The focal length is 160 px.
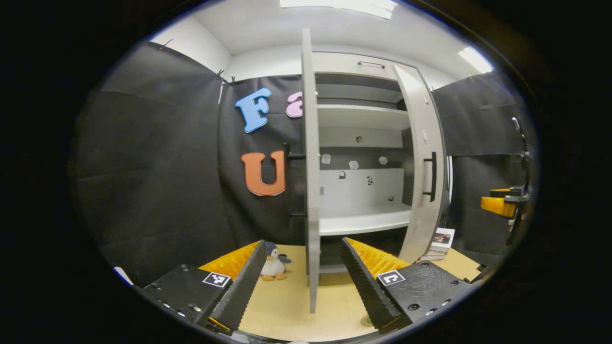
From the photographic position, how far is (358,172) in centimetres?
69.1

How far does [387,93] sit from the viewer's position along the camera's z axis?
0.535 meters

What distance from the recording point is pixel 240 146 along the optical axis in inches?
37.03

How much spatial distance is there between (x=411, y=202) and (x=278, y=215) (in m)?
0.814

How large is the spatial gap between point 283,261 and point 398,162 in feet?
2.590

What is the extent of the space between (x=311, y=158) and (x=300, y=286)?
2.085 ft

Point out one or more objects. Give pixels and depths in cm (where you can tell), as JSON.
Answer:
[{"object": "shelves", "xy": [366, 222], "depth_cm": 48.3}, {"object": "wooden tabletop", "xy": [287, 306]}, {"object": "toy penguin", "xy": [273, 262], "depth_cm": 58.4}]

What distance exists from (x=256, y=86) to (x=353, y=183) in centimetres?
98.0

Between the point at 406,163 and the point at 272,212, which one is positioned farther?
the point at 272,212

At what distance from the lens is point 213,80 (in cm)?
68.1

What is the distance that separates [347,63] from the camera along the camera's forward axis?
0.394 metres

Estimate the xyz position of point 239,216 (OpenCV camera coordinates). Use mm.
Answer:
(-471, 339, 985)

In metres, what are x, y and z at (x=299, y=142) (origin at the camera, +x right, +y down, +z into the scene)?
(-0.036, -0.231, 0.956)

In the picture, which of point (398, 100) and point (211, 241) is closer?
point (398, 100)

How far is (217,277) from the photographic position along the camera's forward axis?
6.2 centimetres

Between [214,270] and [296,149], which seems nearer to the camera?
[214,270]

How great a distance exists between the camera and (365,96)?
59.6 cm

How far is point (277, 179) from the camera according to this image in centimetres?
97.5
